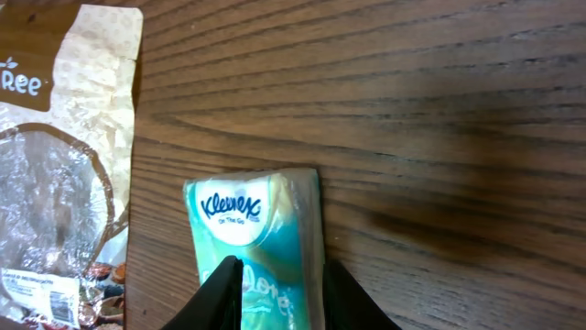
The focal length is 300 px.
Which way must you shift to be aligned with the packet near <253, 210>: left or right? Left
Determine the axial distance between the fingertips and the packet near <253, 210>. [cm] ~1.2 centimetres
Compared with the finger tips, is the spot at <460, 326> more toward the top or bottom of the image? Bottom
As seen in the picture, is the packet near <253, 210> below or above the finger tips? Above
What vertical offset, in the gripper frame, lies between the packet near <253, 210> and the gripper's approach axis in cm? 1.5 centimetres up
